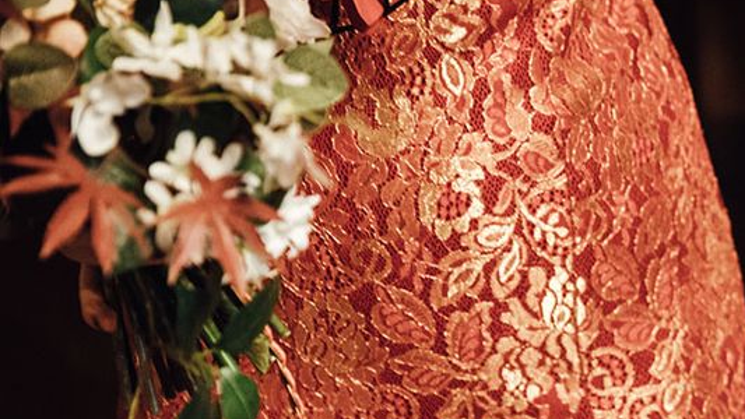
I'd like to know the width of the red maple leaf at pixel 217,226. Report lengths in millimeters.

66 millimeters

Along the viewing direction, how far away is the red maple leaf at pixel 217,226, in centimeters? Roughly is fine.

142 centimeters

